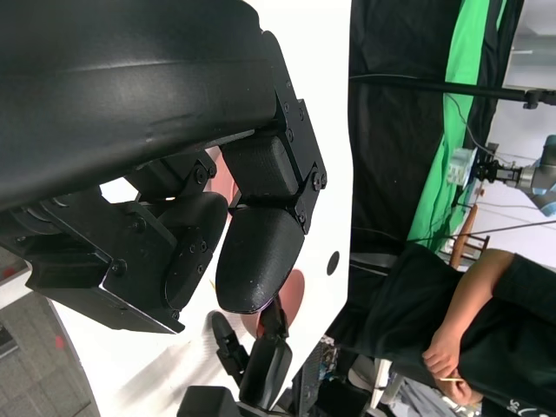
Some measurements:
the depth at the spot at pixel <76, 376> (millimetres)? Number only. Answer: 1095
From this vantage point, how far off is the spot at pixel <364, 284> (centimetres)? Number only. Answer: 102.4
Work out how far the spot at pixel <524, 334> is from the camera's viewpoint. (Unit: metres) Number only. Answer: 0.829
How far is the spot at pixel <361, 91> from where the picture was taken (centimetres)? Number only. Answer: 94.5
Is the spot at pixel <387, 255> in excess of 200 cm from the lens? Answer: Nope
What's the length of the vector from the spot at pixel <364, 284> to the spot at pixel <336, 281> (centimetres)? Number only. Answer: 23.9
